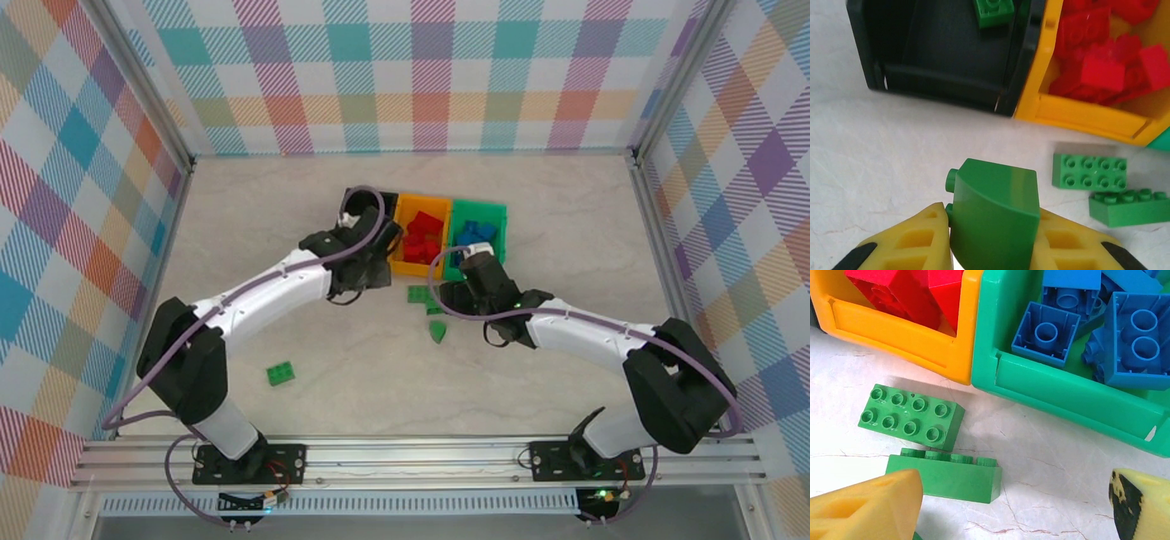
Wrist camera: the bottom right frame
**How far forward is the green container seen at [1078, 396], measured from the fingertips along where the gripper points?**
Roughly 2.0 inches

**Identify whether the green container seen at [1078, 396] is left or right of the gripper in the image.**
Right

